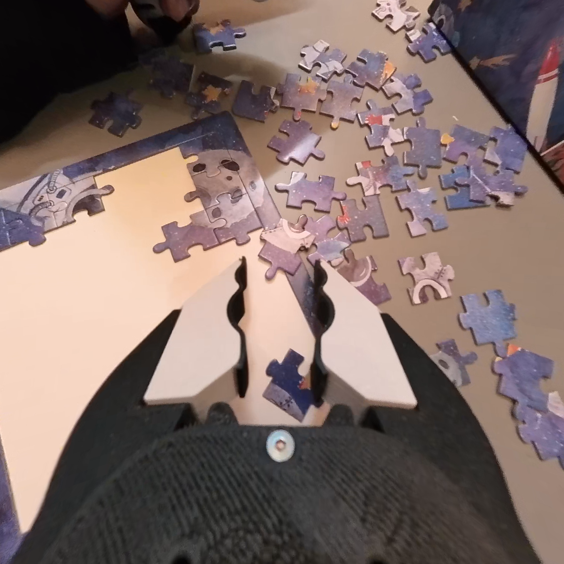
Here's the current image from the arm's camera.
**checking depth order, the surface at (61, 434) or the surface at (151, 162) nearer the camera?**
That would be the surface at (61, 434).

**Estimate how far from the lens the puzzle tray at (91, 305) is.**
About 14.9 cm.

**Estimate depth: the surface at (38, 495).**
Its depth is about 12.9 cm.

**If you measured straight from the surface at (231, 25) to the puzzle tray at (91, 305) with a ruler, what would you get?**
That's roughly 24.2 cm.

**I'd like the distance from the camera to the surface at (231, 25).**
The surface at (231, 25) sits about 19.3 cm away.

